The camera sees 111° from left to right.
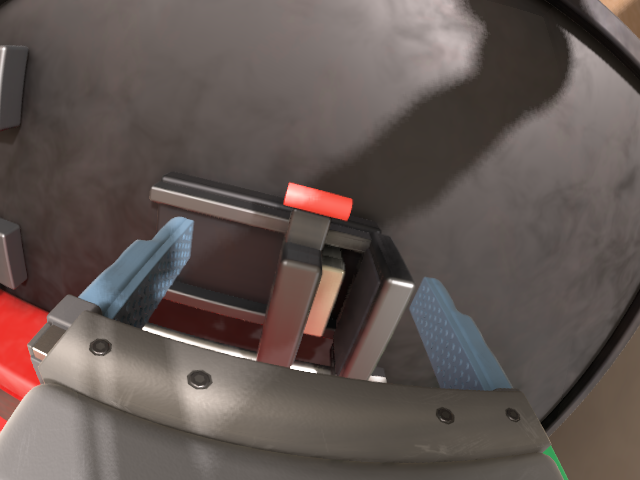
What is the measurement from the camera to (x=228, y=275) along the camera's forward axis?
1.071ft

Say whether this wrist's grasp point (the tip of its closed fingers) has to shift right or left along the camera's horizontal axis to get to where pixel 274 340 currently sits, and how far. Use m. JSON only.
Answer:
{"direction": "left", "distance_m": 0.030}

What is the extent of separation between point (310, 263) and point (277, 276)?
25 mm

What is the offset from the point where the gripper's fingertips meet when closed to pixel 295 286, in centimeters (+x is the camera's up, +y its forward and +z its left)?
(-1.9, 7.5, 1.2)

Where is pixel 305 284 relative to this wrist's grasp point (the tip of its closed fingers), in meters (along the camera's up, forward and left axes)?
(-0.018, 0.075, 0.005)

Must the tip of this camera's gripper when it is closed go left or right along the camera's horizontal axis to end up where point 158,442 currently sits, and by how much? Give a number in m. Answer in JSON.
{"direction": "left", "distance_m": 0.019}

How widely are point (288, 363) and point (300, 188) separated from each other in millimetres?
143

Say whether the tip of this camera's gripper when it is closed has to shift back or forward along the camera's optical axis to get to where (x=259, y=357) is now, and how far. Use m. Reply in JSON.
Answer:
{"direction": "forward", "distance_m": 0.105}

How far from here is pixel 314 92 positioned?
279 millimetres

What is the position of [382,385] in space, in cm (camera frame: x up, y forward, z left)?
(-3.1, 6.5, -1.3)

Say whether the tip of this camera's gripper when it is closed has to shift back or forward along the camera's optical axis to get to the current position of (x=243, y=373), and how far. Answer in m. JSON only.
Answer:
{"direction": "back", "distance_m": 0.094}

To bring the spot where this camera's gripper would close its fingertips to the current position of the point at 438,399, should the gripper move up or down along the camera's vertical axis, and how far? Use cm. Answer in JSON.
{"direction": "down", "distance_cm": 2.2}

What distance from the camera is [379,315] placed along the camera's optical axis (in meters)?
0.24

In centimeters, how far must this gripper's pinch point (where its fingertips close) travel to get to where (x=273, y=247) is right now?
16.7

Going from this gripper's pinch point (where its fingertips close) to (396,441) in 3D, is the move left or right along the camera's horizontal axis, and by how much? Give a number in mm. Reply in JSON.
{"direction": "right", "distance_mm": 20}

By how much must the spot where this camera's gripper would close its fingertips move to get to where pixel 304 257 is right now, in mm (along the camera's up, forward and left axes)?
(1, 78, 5)

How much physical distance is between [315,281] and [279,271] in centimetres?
2.6

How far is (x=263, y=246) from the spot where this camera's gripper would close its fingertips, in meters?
0.17

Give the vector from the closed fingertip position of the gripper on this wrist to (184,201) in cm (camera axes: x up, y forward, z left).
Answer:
(4.7, 12.0, 11.4)

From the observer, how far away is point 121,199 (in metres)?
0.32
